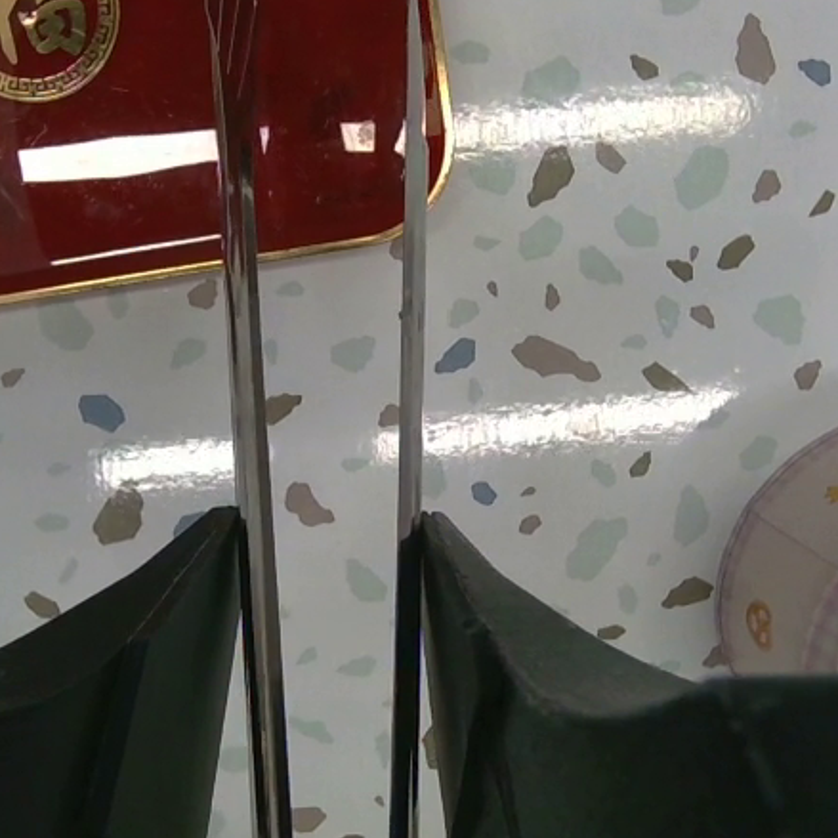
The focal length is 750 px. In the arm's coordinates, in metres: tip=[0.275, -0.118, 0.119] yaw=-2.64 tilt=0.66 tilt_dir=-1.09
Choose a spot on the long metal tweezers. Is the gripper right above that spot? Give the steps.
Long metal tweezers: at (415, 275)
Where the gripper would land: (336, 417)
Offset right in the picture: about 0.026 m
Offset up in the picture: about 0.047 m
Picture right, in the arm's axes = (cos(yaw), sin(yaw)) = (cos(-2.64), sin(-2.64)) = (-0.877, -0.481)
Picture up, in the arm's axes = (-sin(yaw), cos(yaw)) = (0.481, -0.877)
Move = offset right * picture right + offset up * picture up = 0.026 * (-0.877, -0.481) + 0.047 * (0.481, -0.877) = (0.000, -0.054) m
Goal = tip + move = (0.275, -0.118) + (0.000, -0.054) = (0.275, -0.172) m
Length of the move = sqrt(0.000^2 + (-0.054)^2) = 0.054 m
Lined up (within 0.02 m)? 0.054 >= 0.02, so no
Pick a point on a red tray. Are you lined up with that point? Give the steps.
Red tray: at (58, 170)
Where the gripper would land: (336, 417)
Offset right in the picture: about -0.086 m
Offset up in the picture: about 0.079 m
Picture right, in the arm's axes = (cos(yaw), sin(yaw)) = (cos(-2.64), sin(-2.64)) = (-0.877, -0.481)
Picture up, in the arm's axes = (-sin(yaw), cos(yaw)) = (0.481, -0.877)
Move = offset right * picture right + offset up * picture up = -0.086 * (-0.877, -0.481) + 0.079 * (0.481, -0.877) = (0.113, -0.028) m
Goal = tip + move = (0.275, -0.118) + (0.113, -0.028) = (0.388, -0.146) m
Length of the move = sqrt(0.113^2 + (-0.028)^2) = 0.116 m
Lined up (within 0.02 m)? 0.116 >= 0.02, so no
